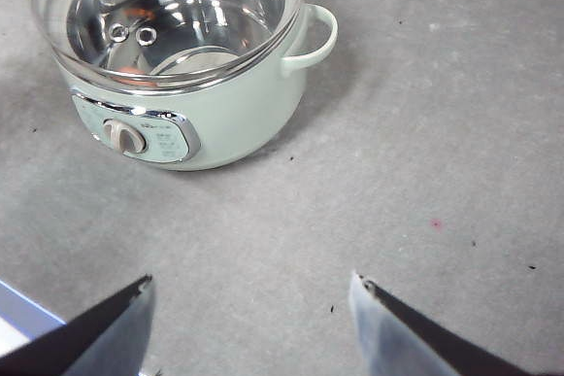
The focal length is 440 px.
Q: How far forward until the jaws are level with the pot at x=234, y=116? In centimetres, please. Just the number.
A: 27.1
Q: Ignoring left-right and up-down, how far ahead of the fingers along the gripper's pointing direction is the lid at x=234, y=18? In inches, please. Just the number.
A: 16.0
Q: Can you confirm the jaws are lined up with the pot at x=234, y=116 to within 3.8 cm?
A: Yes.
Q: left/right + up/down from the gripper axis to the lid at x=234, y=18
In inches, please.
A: left: 1.1; up: 3.3
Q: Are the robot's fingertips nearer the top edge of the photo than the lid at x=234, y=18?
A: No.
